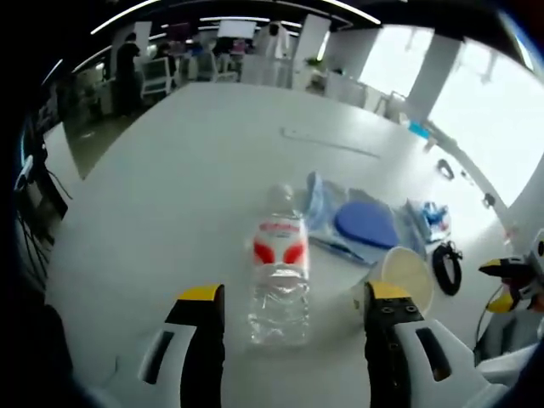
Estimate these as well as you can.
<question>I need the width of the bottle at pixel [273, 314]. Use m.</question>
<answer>About 0.045 metres across.</answer>
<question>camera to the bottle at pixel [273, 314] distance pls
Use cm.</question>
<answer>Maybe 15.6 centimetres.</answer>
